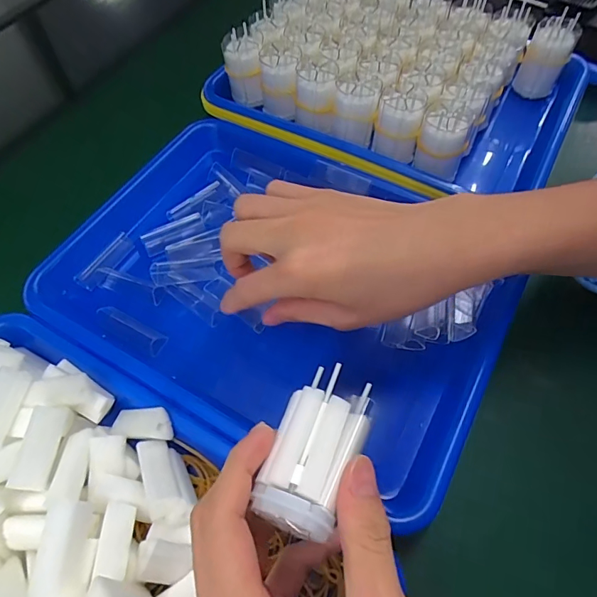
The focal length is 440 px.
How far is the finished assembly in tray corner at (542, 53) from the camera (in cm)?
42.5
